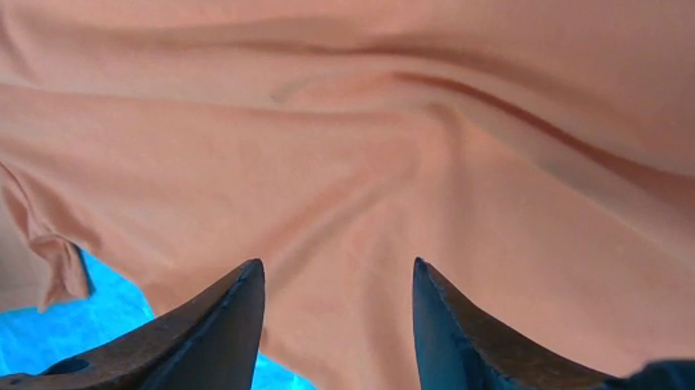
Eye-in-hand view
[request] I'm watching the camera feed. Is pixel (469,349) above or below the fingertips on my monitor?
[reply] Pixel (469,349) appears below the fingertips in the camera image.
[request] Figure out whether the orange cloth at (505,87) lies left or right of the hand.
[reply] Right for the orange cloth at (505,87).
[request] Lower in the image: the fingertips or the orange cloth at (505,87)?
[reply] The fingertips are lower in the image.
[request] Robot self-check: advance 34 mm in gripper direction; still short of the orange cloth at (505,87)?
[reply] Yes.
